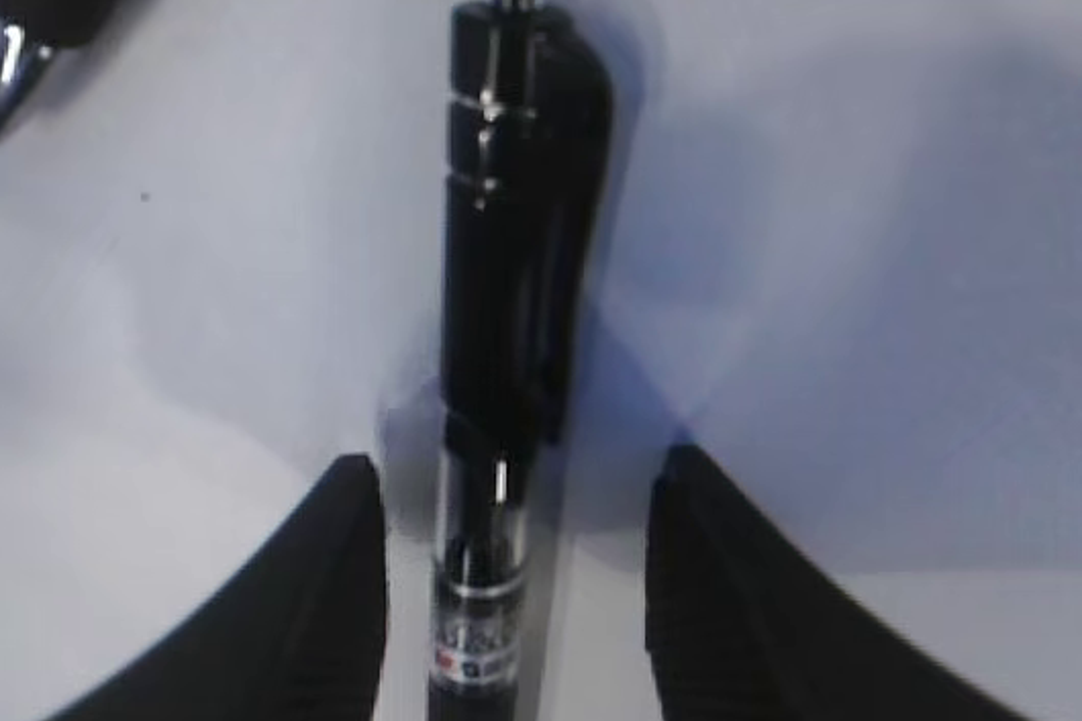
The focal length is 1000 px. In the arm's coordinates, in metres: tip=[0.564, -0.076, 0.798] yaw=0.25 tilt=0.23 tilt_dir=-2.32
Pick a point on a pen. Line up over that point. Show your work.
Pen: pixel (503, 434)
Spot straight below the gripper: (513, 483)
Offset right in the image ≈ -0.001 m
Offset up in the image ≈ 0.014 m
Image right, in the arm's axes = (cos(yaw), sin(yaw)) = (cos(0.25), sin(0.25)) = (0.969, 0.247)
Image up, in the arm's axes = (-sin(yaw), cos(yaw)) = (-0.247, 0.969)
Move = offset right × image right + offset up × image up = -0.001 × (0.969, 0.247) + 0.014 × (-0.247, 0.969) = (-0.004, 0.013) m
Target = tip + move = (0.564, -0.076) + (-0.004, 0.013) = (0.560, -0.063) m
Length of the move = √((-0.004)² + 0.013²) = 0.014 m
Lined up already (within 0.02 m)? 0.014 < 0.02, so yes
